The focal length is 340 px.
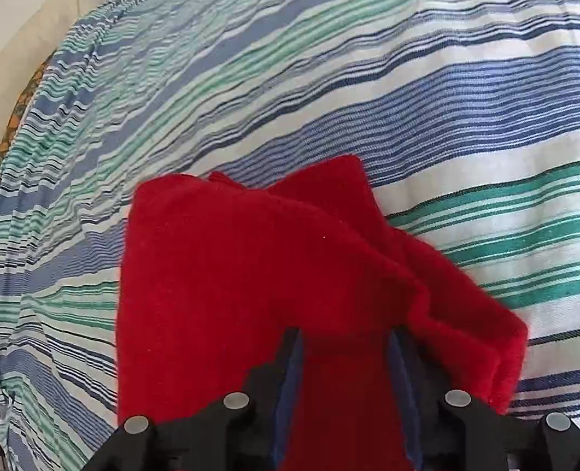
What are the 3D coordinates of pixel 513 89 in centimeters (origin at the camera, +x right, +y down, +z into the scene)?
(9.0, -6.3, 10.8)

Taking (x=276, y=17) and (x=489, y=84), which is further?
(x=276, y=17)

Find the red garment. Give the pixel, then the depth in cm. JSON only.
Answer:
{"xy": [257, 269], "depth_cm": 13.7}

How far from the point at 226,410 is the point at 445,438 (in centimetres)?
5.2

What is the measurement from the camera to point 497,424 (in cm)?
5.7

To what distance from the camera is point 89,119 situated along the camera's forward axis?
612mm

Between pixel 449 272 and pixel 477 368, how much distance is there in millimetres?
35

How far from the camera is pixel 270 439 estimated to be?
0.065 metres

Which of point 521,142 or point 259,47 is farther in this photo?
point 259,47

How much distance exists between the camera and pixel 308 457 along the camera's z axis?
0.338 feet

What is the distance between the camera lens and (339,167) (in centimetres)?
14.1

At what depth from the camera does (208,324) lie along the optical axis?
13.6 centimetres

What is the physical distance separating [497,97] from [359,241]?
85 millimetres

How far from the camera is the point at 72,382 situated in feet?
0.973

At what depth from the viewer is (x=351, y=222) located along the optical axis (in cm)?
13.3

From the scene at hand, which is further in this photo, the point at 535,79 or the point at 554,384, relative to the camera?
the point at 535,79

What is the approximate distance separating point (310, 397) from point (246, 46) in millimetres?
262

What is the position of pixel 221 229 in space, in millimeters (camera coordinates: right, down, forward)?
(-31, -3, 147)
